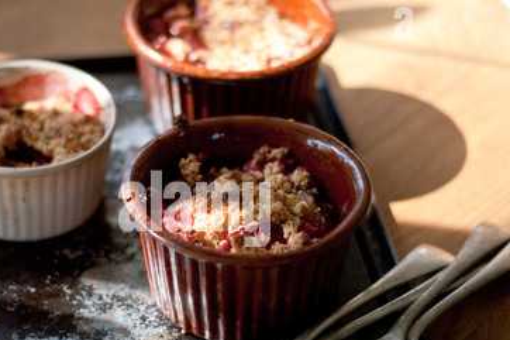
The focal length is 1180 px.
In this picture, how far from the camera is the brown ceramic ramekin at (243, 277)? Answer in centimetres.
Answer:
approximately 46.4 centimetres
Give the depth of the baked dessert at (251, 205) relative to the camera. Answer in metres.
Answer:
approximately 0.489 metres
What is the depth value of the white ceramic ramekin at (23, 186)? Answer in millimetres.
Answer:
approximately 522 millimetres
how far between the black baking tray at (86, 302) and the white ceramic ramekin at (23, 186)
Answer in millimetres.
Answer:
approximately 60 millimetres
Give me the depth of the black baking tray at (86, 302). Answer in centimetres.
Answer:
approximately 50.9 centimetres
